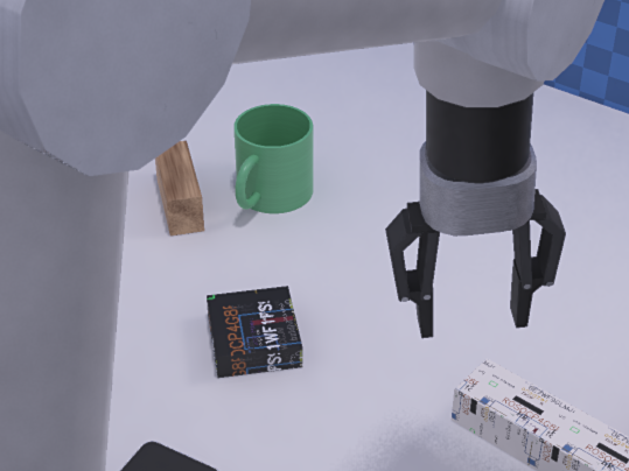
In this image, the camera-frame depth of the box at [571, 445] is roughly 96.0cm.
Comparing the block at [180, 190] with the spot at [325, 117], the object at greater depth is the spot at [325, 117].
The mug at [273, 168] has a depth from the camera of 121.7cm.
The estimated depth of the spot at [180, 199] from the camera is 119.9cm.
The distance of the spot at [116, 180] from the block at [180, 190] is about 80.2cm.
